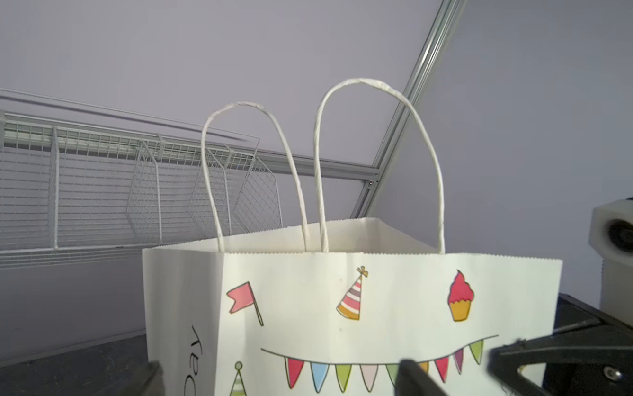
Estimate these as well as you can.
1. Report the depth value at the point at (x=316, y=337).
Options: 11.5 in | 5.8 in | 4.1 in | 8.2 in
5.8 in
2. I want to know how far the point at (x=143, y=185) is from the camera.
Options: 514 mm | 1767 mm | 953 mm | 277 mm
514 mm
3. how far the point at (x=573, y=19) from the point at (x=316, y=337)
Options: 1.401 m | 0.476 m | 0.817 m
0.817 m
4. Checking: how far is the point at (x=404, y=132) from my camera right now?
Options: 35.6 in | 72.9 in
35.6 in
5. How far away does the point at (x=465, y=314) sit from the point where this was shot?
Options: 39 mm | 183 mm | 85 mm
183 mm
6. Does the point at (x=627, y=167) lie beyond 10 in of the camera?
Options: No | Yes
Yes
